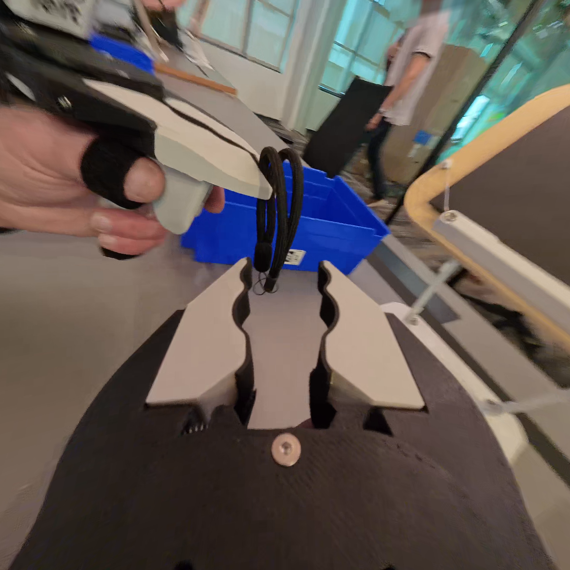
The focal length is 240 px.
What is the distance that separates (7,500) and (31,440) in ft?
0.102

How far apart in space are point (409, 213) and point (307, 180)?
10.43 inches

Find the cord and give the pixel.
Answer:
[279, 213]

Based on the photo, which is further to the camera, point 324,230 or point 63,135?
point 324,230

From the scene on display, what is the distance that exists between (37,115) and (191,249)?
233 millimetres

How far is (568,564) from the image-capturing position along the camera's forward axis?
21.4 centimetres

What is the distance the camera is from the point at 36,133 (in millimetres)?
117

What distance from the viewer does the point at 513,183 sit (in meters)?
0.234

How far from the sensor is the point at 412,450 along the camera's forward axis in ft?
0.163

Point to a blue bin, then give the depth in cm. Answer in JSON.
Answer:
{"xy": [321, 237], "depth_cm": 34.2}

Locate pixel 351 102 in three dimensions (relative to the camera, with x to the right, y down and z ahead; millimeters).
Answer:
(313, -866, 1134)

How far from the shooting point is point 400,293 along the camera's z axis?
448 millimetres

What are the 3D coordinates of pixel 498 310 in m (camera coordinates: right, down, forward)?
(1.562, 0.186, 1.751)

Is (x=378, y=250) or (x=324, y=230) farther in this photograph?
(x=378, y=250)

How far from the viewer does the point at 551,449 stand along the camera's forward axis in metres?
0.301

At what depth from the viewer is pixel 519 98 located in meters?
3.783

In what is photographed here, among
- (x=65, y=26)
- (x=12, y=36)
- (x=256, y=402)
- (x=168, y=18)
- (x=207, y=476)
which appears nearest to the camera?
(x=207, y=476)

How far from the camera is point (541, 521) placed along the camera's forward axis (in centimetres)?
23.3

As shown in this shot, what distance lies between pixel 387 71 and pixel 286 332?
8.500 feet
